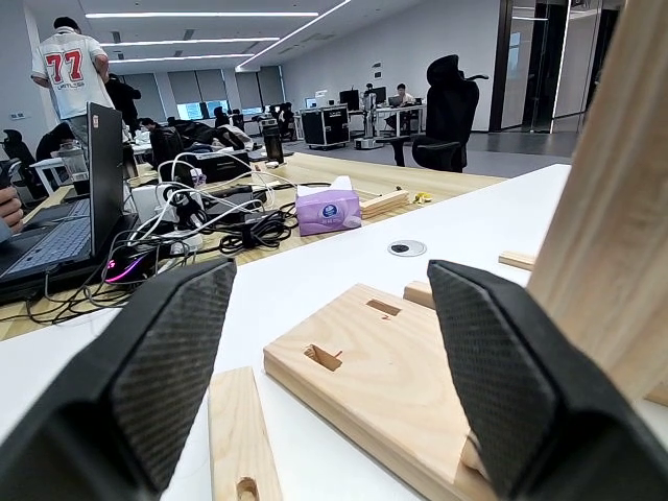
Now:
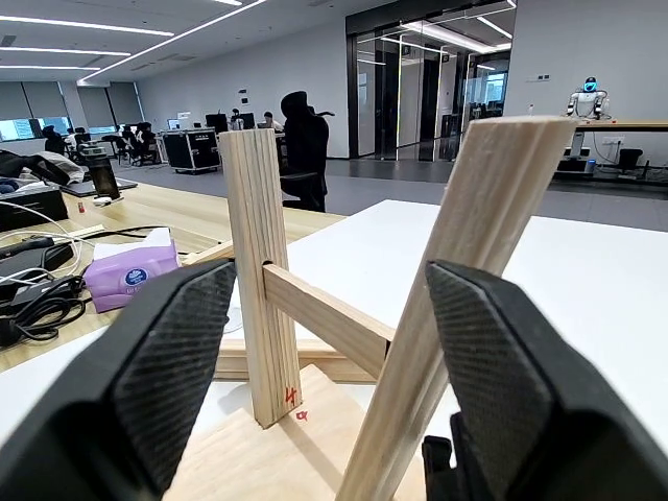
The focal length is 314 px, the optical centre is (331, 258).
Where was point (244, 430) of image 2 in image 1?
hidden
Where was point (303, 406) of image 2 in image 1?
hidden
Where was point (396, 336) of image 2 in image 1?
out of view
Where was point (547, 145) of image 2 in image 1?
out of view
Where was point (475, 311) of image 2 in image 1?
on the gripper
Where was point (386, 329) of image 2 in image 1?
out of view
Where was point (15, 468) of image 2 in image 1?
on the gripper
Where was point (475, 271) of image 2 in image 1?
on the gripper
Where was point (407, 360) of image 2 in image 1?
out of view
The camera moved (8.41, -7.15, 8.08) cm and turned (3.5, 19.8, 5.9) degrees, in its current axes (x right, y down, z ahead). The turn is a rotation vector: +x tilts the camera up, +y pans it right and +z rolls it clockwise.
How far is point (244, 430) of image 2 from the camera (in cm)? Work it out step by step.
Match in image 1: hidden, so can't triangulate
Estimated depth ~ 23.7 cm
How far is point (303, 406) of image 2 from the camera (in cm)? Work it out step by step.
Match in image 1: hidden, so can't triangulate
Estimated depth ~ 25.4 cm
